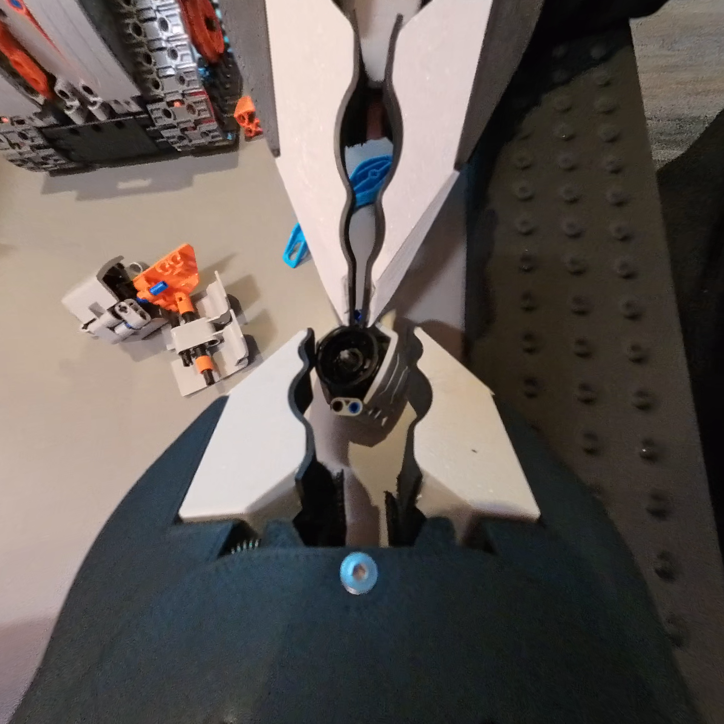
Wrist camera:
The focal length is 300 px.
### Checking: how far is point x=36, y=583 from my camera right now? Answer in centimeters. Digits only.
16

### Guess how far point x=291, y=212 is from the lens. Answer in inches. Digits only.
8

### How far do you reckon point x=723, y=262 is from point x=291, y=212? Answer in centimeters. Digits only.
23

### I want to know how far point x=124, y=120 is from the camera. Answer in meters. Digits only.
0.19

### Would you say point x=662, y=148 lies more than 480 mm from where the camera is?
Yes.

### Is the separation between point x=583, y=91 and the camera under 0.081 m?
No.

